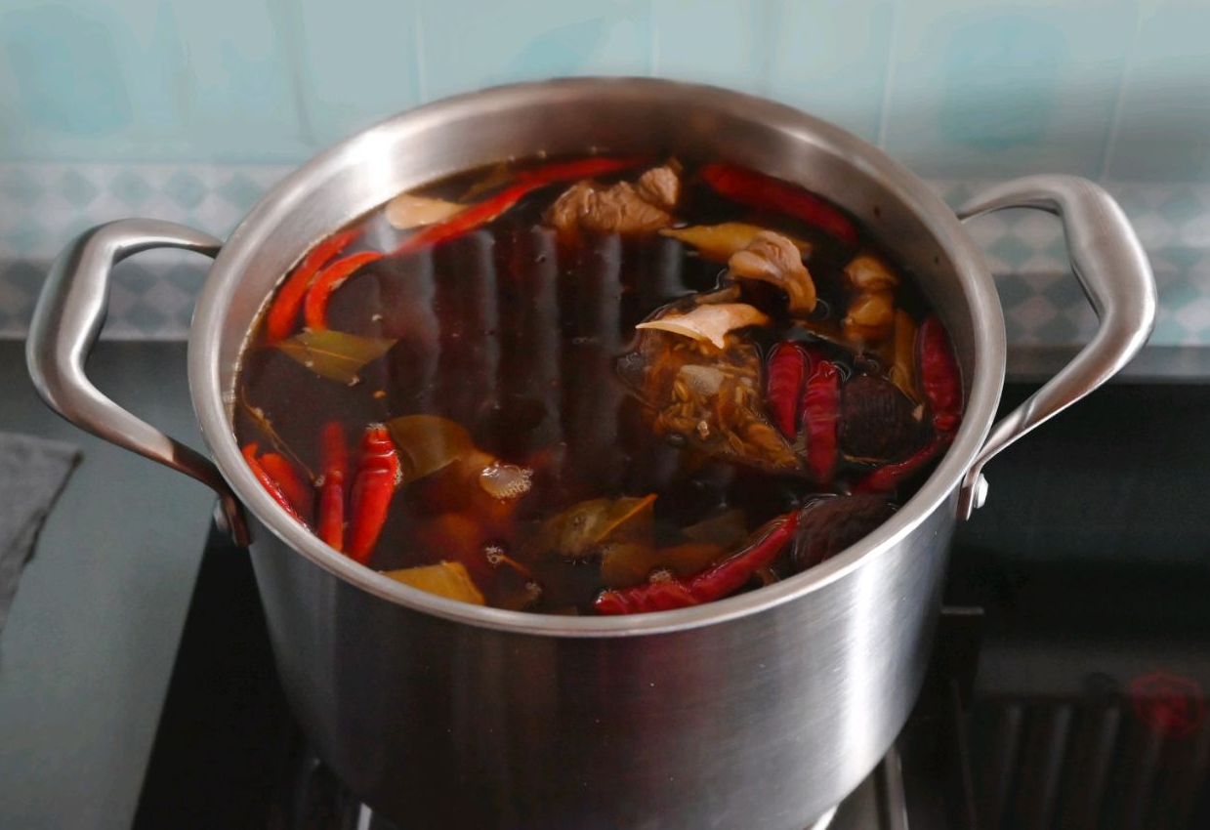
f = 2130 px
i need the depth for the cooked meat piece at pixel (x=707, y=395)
In this image, the depth of the cooked meat piece at pixel (x=707, y=395) is roughly 0.663 m.
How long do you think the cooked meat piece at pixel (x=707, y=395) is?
The length of the cooked meat piece at pixel (x=707, y=395) is about 0.065 m.
